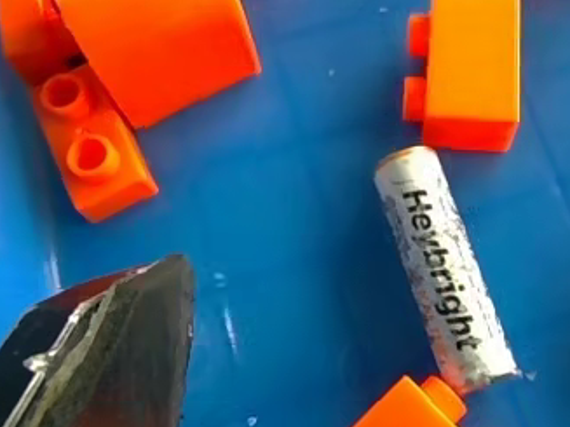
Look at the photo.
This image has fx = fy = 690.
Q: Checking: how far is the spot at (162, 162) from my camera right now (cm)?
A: approx. 15 centimeters
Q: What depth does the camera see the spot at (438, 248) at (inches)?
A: approx. 5 inches
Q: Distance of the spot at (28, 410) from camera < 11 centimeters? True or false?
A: true
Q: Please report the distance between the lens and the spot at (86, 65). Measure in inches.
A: approx. 6 inches
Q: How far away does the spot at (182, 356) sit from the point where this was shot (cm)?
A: approx. 10 centimeters
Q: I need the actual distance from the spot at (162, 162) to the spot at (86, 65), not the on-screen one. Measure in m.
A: approx. 0.03 meters
